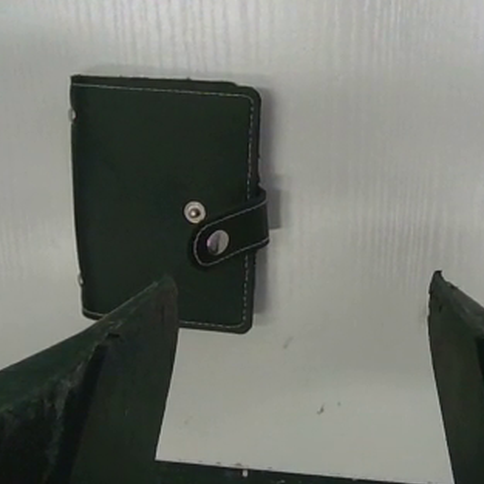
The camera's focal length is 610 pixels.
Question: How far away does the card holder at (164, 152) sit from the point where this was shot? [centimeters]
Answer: ~24.6 centimeters

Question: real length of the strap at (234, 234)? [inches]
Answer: ~1.3 inches

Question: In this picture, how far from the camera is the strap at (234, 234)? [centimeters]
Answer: ~24.0 centimeters

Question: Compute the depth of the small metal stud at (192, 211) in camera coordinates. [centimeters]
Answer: ~25.0 centimeters

